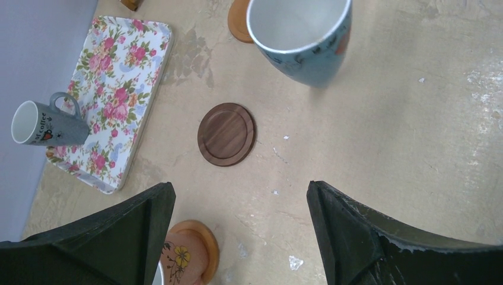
Is the straight-line distance from the robot's fingertips to the light blue cup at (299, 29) at most 9cm?
1) Yes
2) No

2) No

Judging by the image, which way, down or up, should the orange coaster at (236, 18) go to reach the dark coaster at (226, 133)?
1) up
2) down

2) down

In what sideways direction, relative to this photo, does the dark coaster at (226, 133) have to be moved to line up with the gripper?
1) right
2) left

1) right

